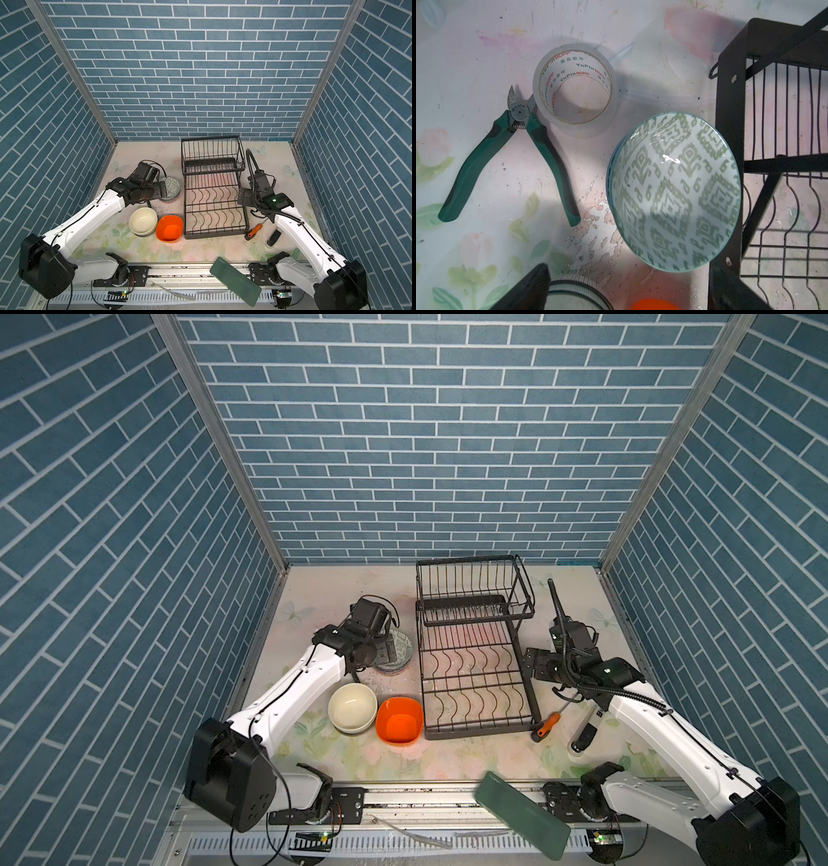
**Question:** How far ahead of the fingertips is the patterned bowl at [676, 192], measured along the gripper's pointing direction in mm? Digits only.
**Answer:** 104

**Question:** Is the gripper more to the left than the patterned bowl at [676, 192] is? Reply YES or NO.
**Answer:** YES.

